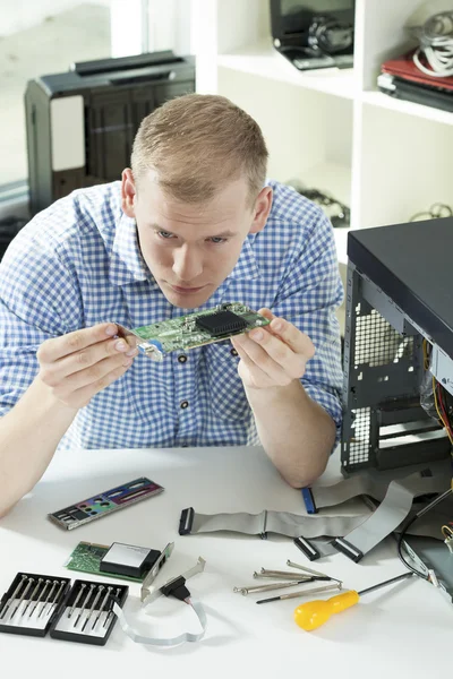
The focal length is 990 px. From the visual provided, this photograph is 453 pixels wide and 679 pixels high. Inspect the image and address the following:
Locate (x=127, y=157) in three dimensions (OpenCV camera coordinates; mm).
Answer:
(-279, -512, 2799)

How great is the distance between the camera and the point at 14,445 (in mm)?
1420

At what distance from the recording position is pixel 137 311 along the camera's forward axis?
1639mm

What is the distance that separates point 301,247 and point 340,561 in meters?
0.59

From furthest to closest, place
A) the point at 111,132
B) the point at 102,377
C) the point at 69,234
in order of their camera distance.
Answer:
the point at 111,132, the point at 69,234, the point at 102,377

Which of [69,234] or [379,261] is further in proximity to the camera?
[69,234]

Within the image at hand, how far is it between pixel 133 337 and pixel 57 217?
438 mm

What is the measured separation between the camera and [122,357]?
1.31m

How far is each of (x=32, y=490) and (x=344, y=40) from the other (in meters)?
1.51

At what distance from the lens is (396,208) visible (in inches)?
94.9

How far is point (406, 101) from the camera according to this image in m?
2.18

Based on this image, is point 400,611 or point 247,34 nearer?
point 400,611

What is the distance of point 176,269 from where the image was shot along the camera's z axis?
1438 mm

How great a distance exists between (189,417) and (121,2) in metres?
1.82

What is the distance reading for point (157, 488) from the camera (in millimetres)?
1439

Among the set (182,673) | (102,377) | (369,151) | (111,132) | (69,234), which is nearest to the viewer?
(182,673)

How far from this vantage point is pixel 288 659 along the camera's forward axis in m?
1.11

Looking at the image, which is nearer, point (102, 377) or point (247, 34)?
point (102, 377)

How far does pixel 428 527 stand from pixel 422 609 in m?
0.15

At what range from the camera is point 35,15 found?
9.61ft

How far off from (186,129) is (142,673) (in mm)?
759

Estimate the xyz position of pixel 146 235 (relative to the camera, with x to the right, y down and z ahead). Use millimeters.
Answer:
(-117, -151, 1449)

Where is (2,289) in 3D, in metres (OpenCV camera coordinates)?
(-0.36, -0.08, 1.60)
